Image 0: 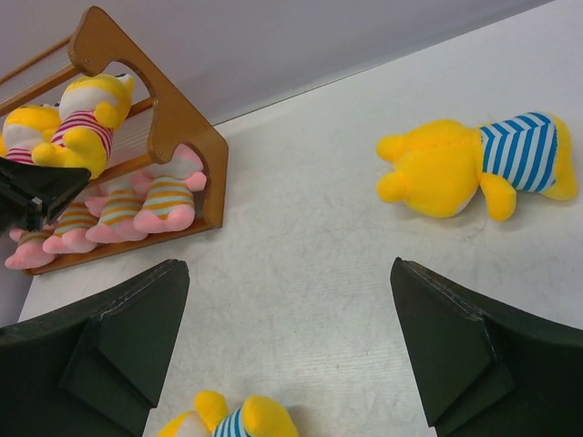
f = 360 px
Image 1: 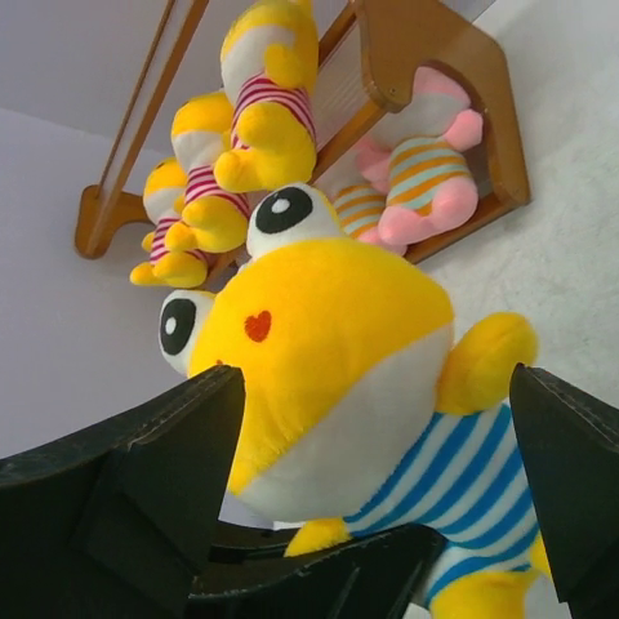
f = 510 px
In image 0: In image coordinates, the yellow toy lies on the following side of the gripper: right.
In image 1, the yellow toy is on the left.
